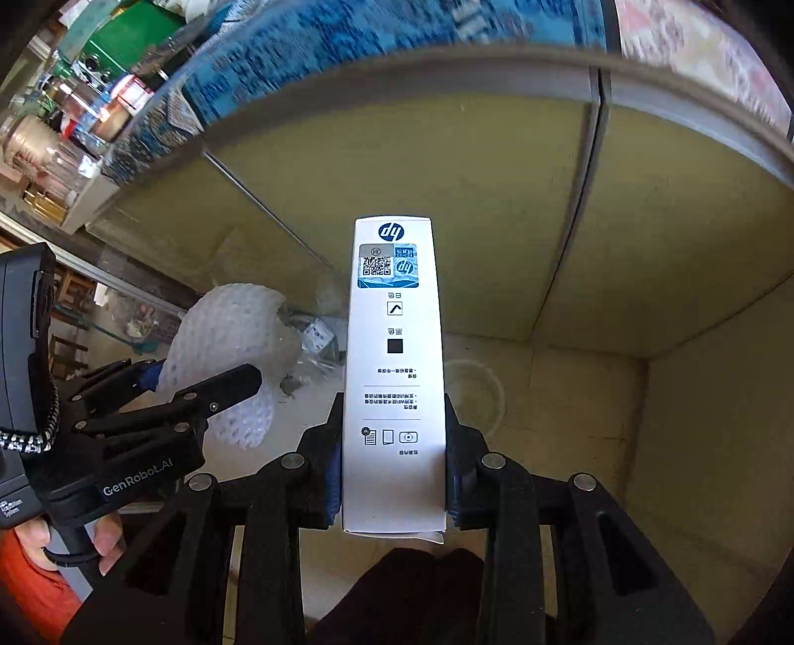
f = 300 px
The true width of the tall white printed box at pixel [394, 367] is 32mm.
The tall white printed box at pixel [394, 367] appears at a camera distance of 99mm.
